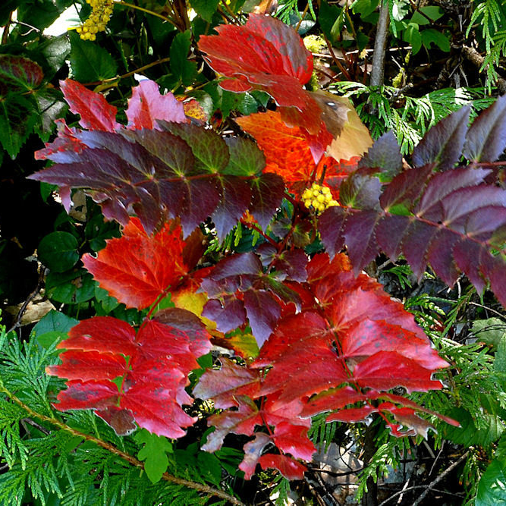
how far the red leaf @ (136, 368) from pixel (457, 197)
around 21.5 centimeters
What distance is the red leaf @ (136, 368) from the camera at?
around 48.9 centimeters
Can you see whether pixel (476, 177) or pixel (422, 66) is farther from the camera?
pixel (422, 66)
What distance separates pixel (129, 199) from the camera?
around 43.8 centimeters
Give the 3D distance separating pixel (422, 66) and pixel (129, 199).
around 60.5 centimeters
